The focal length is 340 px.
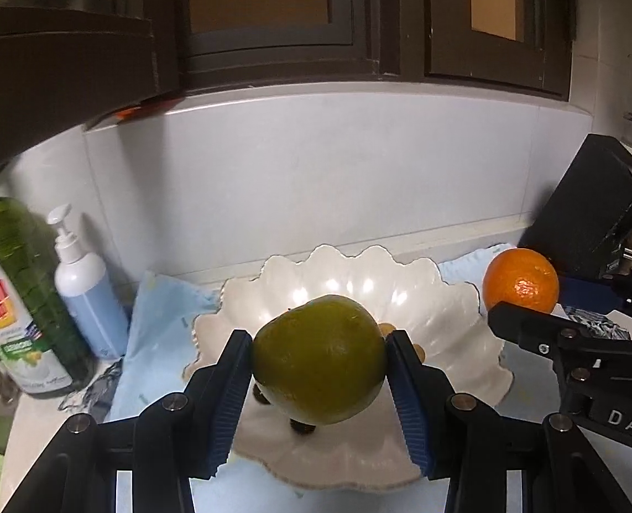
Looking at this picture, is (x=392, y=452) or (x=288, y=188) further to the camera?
(x=288, y=188)

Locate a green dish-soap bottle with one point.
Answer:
[10,296]

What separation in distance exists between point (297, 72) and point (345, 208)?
0.197 m

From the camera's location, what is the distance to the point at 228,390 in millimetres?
83

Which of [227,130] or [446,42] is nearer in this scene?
[227,130]

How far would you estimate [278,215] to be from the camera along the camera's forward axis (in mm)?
381

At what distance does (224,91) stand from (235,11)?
0.529ft

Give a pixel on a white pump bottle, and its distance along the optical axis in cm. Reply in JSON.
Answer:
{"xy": [88, 284], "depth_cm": 28.0}

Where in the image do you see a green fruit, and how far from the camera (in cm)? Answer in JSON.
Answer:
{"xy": [320, 359], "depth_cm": 9.8}

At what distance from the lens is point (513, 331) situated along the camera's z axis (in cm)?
13.9

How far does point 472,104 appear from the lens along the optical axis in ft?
1.208

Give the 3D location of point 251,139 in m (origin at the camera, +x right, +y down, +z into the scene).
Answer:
(-0.066, -0.119, 0.326)

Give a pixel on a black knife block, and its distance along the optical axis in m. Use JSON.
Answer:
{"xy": [599, 202], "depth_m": 0.318}

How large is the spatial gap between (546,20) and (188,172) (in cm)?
63.3

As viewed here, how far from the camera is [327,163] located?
36.4 centimetres

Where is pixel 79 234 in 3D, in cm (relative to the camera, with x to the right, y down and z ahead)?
(-26.8, -2.4, 31.7)

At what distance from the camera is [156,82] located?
254 millimetres

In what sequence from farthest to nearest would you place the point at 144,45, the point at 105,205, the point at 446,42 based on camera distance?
the point at 446,42
the point at 105,205
the point at 144,45

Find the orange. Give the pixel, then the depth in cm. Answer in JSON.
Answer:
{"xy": [520, 282], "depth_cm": 14.4}

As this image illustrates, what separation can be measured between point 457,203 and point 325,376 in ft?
1.366

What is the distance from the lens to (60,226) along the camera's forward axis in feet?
0.847

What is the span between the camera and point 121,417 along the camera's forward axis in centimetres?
26.9
